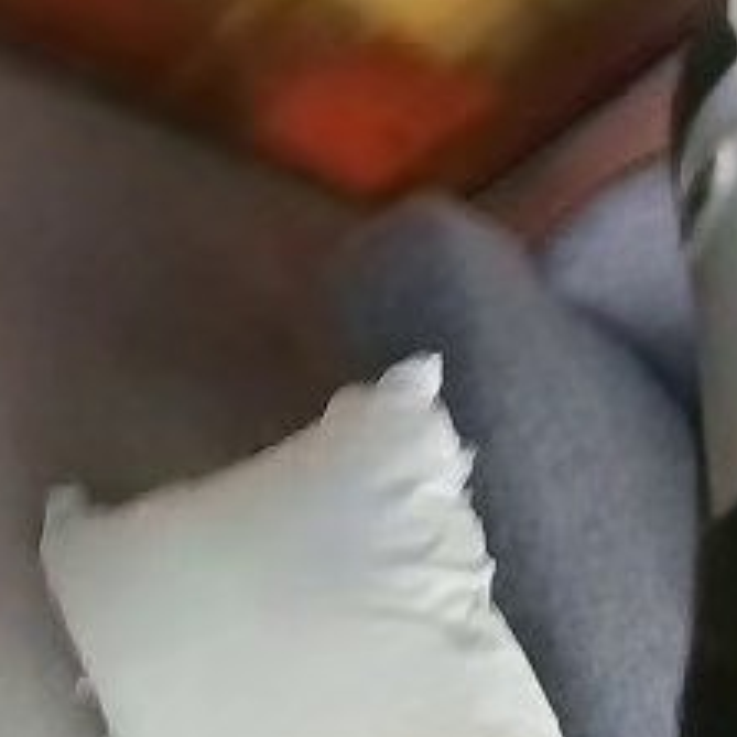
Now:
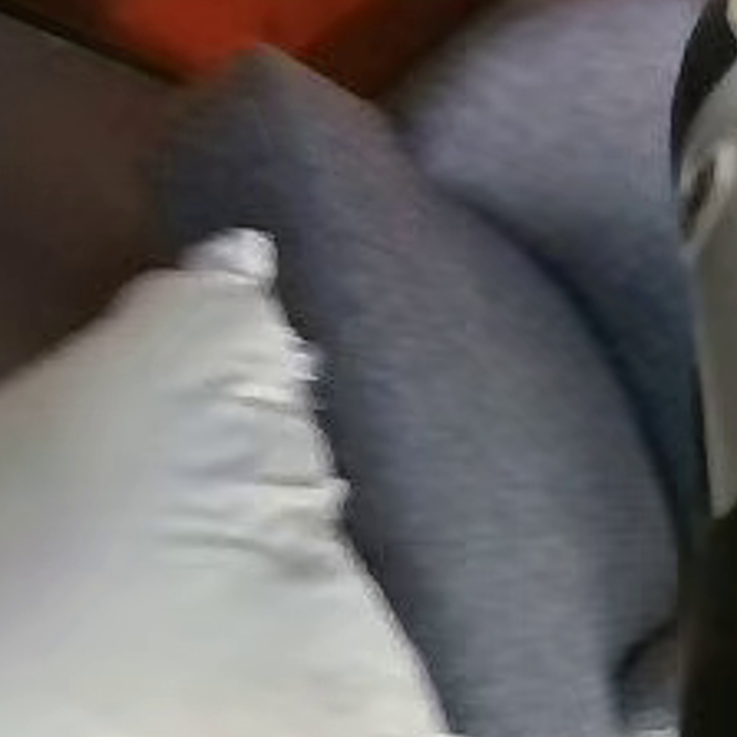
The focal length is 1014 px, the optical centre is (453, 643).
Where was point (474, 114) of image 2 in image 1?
[601, 244]
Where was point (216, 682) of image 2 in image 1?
[392, 730]
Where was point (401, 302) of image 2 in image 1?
[547, 413]
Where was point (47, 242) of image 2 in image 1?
[214, 330]
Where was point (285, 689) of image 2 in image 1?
out of view
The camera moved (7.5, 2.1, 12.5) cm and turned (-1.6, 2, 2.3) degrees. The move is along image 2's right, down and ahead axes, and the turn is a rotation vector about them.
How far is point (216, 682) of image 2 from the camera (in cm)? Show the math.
Same point in image 1: (392, 730)
Lens distortion: small
With the camera's turn undone = (392, 730) rotated by (1.6, -2, -2.3) degrees = (360, 705)
Parallax in x = 360 - 216 = 144 px
Pixels from centre = 360 - 453 = -93 px
Depth = (focal length · move right - pixels from centre · move ahead) / parallax = (1014 · 7.5 - (-93) · 12.5) / 144 = (7605 - (-1162.5)) / 144 = 8767.5 / 144 = 60.9 cm
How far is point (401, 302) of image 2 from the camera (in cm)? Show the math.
Same point in image 1: (547, 413)
Lens distortion: small
With the camera's turn undone = (547, 413) rotated by (1.6, -2, -2.3) degrees = (502, 381)
Parallax in x = 502 - 401 = 101 px
Pixels from centre = 502 - 453 = 49 px
Depth = (focal length · move right - pixels from centre · move ahead) / parallax = (1014 · 7.5 - 49 · 12.5) / 101 = (7605 - 612.5) / 101 = 6992.5 / 101 = 69.2 cm
